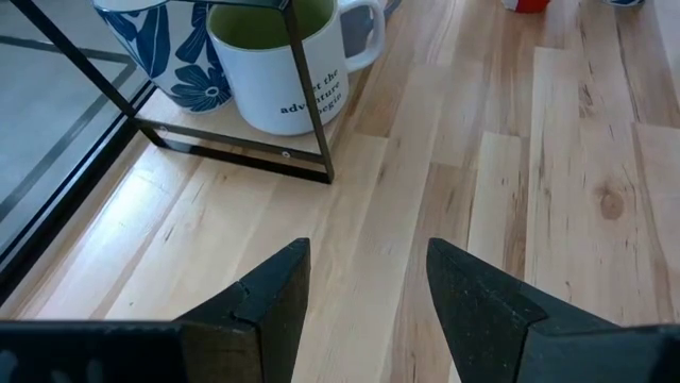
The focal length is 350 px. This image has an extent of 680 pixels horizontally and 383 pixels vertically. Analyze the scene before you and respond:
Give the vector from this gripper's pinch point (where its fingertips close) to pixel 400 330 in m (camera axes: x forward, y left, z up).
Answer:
(0.141, -0.032, -0.080)

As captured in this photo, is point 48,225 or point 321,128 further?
point 48,225

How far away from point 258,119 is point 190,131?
7.9 cm

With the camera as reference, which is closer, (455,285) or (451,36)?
(455,285)

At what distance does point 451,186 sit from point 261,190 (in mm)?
175

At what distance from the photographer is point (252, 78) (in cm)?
24.2

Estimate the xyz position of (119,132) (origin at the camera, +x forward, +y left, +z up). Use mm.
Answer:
(362, 236, 66)

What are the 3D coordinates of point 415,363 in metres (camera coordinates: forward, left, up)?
(0.238, -0.051, -0.117)

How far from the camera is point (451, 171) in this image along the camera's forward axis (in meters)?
0.32

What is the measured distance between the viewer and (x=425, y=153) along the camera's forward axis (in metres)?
0.33

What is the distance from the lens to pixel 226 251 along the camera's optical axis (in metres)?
0.30

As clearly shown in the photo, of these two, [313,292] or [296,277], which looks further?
[313,292]

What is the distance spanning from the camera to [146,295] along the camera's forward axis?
0.925ft

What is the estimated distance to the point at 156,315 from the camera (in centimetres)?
27.2

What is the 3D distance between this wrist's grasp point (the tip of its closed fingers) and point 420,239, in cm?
18.5

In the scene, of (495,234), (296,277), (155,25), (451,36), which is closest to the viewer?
(296,277)

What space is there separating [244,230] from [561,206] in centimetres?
27.4

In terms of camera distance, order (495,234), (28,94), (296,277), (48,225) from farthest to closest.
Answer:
(28,94), (48,225), (495,234), (296,277)

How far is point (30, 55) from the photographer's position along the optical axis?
200.8 centimetres

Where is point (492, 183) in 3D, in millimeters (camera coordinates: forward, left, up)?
(307, -134, 10)

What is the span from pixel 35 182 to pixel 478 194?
1.86m

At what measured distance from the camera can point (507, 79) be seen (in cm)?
37.3

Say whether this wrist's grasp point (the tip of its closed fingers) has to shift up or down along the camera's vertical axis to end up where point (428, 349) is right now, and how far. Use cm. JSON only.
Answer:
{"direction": "down", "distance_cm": 9.0}

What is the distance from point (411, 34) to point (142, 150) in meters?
0.34

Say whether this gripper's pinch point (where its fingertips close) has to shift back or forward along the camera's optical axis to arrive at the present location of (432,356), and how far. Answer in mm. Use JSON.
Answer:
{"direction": "forward", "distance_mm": 130}

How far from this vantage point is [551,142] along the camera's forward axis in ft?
1.07

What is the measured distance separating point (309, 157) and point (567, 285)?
22.4cm
